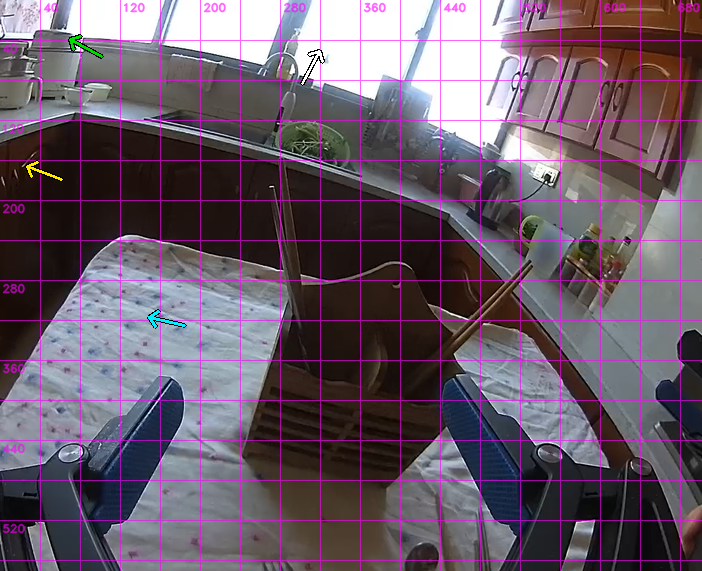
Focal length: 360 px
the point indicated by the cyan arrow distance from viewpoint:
37.2 cm.
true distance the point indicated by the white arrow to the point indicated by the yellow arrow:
137.2 cm.
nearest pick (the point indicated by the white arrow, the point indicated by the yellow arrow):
The point indicated by the yellow arrow.
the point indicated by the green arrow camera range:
89.9 cm.
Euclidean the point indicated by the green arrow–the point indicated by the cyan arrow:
148.8 cm.
